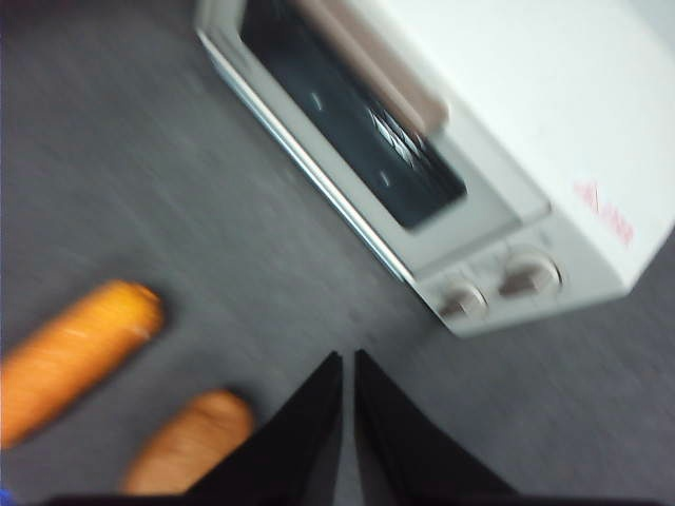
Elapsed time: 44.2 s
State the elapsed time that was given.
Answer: The elapsed time is 44.2 s.
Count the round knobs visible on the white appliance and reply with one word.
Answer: Two
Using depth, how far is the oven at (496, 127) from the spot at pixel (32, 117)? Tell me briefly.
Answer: 13.8 inches or so.
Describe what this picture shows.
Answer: A white toy oven sits on a dark grey surface near an orange carrot-like object and a brown potato-like object, with black gripper fingers at the bottom edge.
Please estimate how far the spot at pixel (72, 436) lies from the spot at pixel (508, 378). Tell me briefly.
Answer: About 14.4 inches apart.
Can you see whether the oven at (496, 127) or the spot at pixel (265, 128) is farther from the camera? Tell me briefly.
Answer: The spot at pixel (265, 128), it's more distant.
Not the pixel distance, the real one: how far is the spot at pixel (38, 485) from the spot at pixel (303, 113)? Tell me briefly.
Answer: roughly 12.6 inches
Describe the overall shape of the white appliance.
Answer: Rectangular and boxy
